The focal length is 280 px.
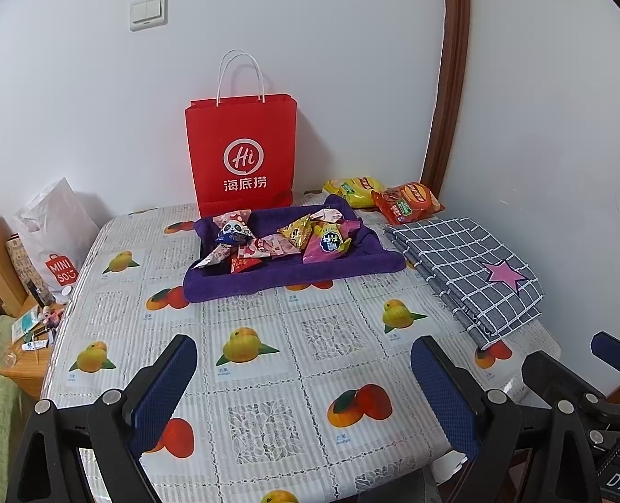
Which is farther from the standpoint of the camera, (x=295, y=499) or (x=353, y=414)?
(x=353, y=414)

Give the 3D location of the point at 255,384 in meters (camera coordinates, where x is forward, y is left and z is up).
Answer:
(0.321, 0.068, -0.168)

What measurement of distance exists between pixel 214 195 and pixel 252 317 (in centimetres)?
32.0

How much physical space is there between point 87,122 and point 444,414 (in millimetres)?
807

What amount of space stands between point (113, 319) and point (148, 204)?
1.296ft

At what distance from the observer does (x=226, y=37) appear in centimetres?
47.4

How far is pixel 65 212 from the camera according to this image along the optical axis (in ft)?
1.558

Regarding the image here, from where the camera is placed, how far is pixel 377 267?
505 millimetres

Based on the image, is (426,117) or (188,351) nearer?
(188,351)

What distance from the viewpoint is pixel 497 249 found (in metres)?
0.557

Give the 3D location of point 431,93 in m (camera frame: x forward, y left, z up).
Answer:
(0.693, -0.368, 0.481)

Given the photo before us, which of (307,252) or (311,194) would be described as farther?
(311,194)

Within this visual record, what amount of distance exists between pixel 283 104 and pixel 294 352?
1.513ft

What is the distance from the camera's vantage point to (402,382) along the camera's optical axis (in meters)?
0.333

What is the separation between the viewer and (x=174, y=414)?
27.1cm

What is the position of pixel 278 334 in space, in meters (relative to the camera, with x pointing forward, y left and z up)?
(0.391, 0.046, -0.120)

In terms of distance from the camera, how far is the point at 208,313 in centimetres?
41.3

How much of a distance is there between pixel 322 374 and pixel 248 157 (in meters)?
0.449

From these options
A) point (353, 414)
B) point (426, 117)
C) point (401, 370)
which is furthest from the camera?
point (426, 117)

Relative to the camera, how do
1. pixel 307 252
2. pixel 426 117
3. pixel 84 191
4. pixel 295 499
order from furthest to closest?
pixel 426 117 > pixel 84 191 > pixel 307 252 > pixel 295 499

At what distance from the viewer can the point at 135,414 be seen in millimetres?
59

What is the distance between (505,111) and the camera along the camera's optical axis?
51.9 centimetres

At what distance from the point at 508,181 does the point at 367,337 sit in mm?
555
